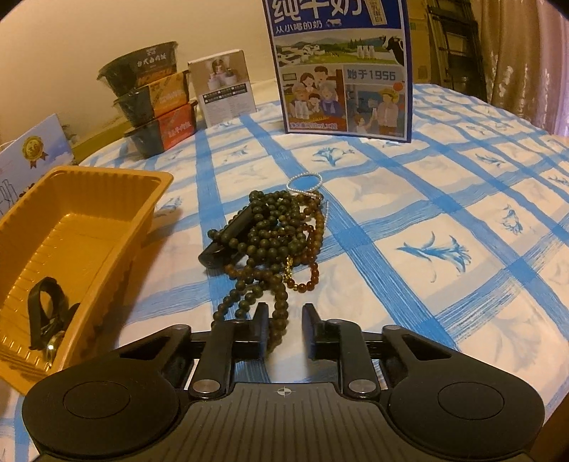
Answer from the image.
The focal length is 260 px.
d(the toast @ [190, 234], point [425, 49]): toast not visible
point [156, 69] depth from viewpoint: 0.454 m
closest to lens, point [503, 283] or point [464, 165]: point [503, 283]
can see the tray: yes
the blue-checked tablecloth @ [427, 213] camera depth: 0.236 m
